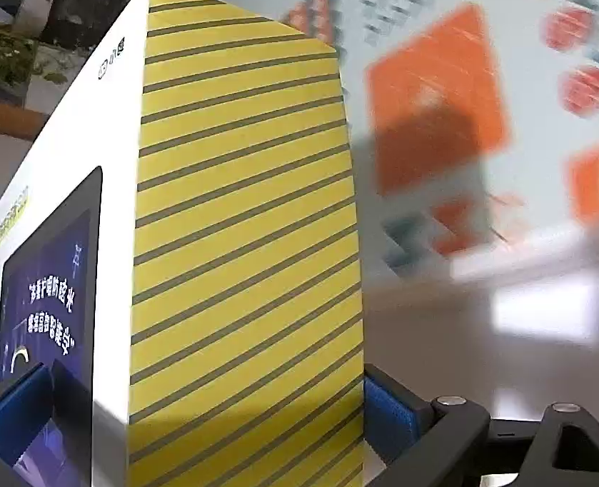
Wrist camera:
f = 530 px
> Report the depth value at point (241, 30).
It's 4.6 in away.
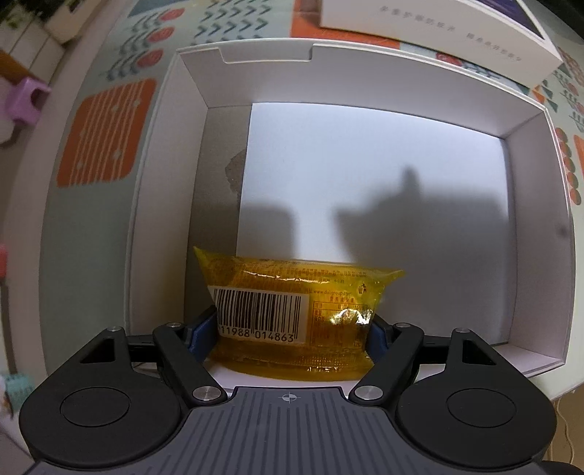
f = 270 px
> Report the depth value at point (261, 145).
It's 6.6 in away.
